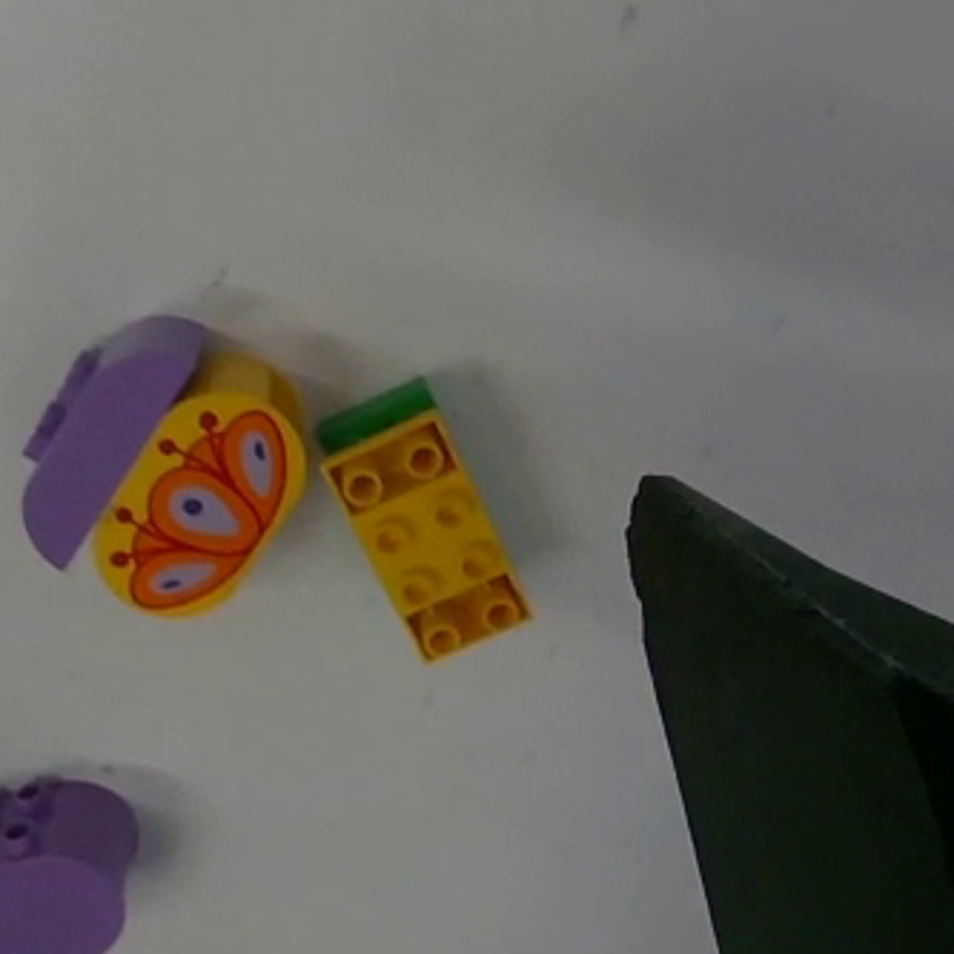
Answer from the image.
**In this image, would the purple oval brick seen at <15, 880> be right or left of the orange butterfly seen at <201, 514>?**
left

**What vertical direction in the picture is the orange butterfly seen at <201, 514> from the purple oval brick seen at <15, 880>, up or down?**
up

